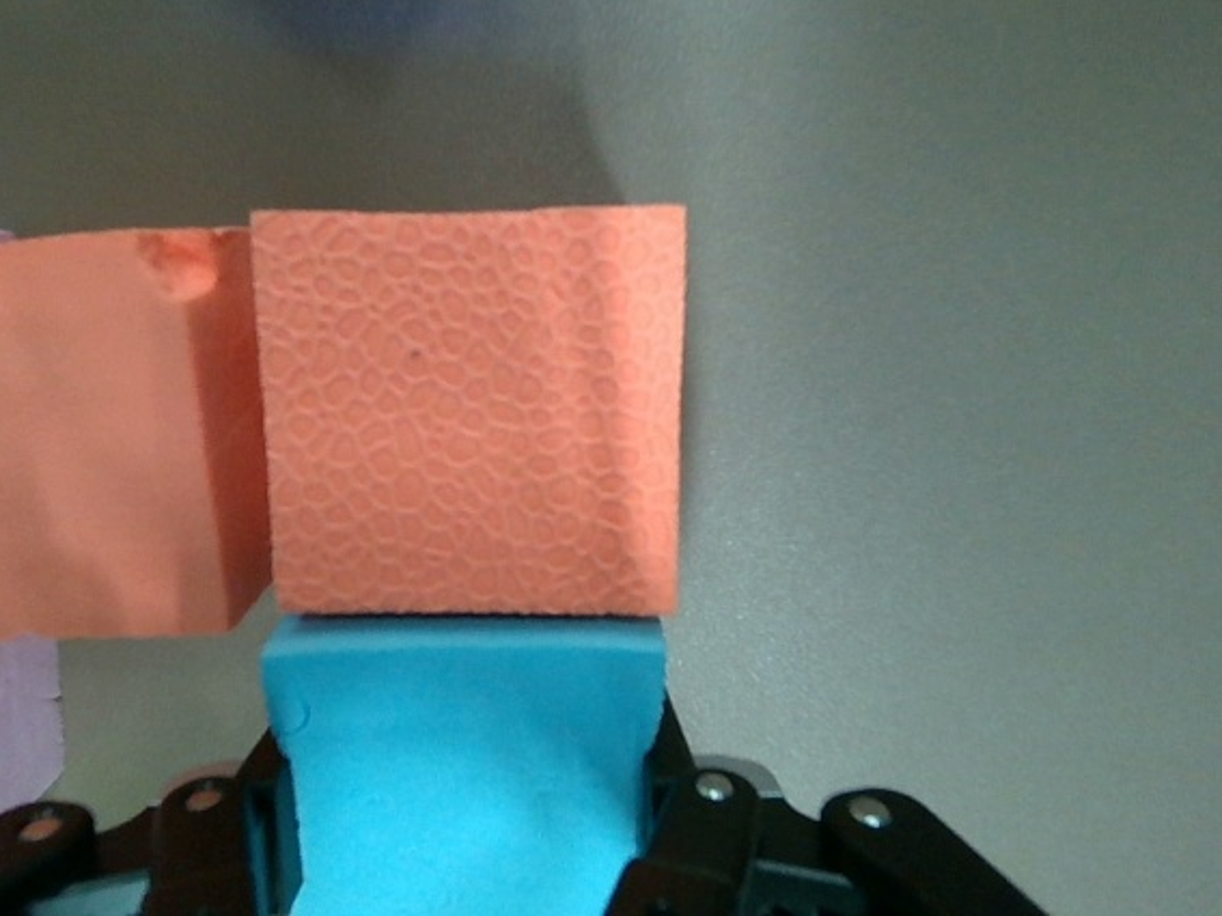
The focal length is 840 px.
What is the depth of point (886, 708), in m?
0.191
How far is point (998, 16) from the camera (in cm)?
16.6
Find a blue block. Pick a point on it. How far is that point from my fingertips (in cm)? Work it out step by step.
Where the fingertips would meet: pixel (482, 705), depth ≈ 16.4 cm
Blue block: pixel (468, 753), depth ≈ 12.1 cm
Forward = object depth - fingertip depth = 12.1 - 16.4 = -4.3 cm
Right of the fingertips ≈ 0.1 cm
Down from the fingertips ≈ -0.9 cm
Total distance = √(forward² + right² + down²) = √((-4.3)² + 0.1² + (-0.9)²) = 4.4 cm
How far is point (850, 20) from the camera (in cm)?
16.6
